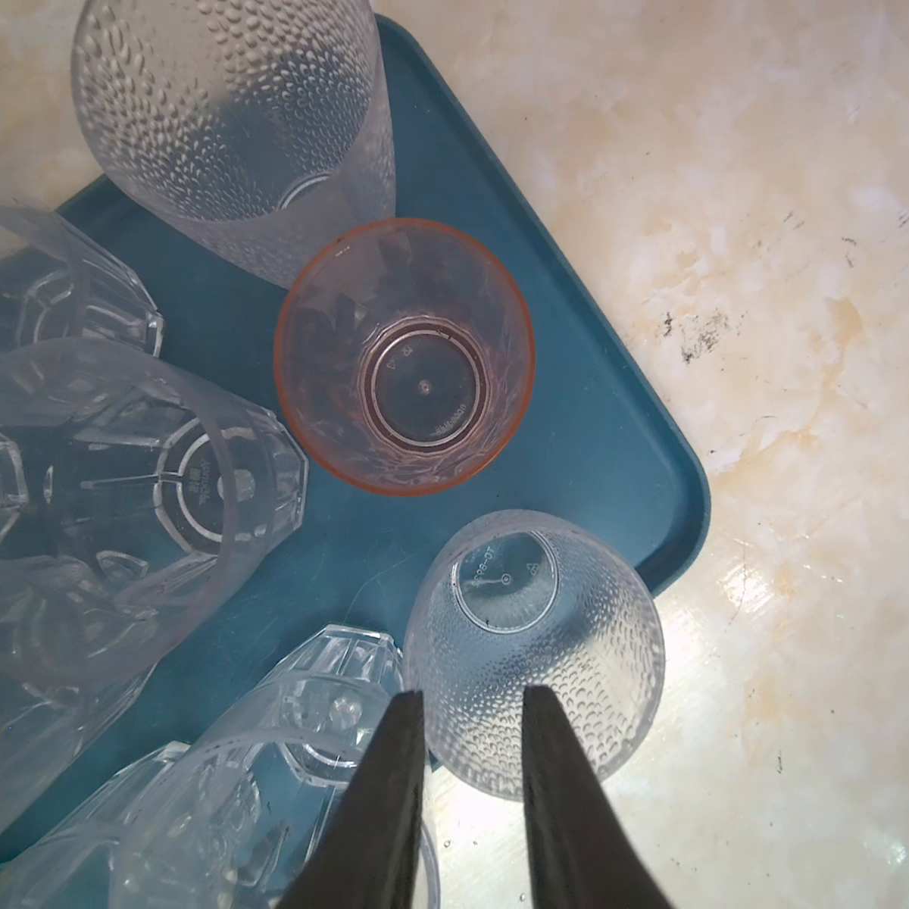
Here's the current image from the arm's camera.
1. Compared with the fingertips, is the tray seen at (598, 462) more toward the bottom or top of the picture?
Top.
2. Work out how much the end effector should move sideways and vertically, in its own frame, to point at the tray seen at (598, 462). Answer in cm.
right 5.8, then down 2.2
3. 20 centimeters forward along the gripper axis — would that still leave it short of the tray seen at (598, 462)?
No.
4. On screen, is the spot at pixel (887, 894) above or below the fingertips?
Below.
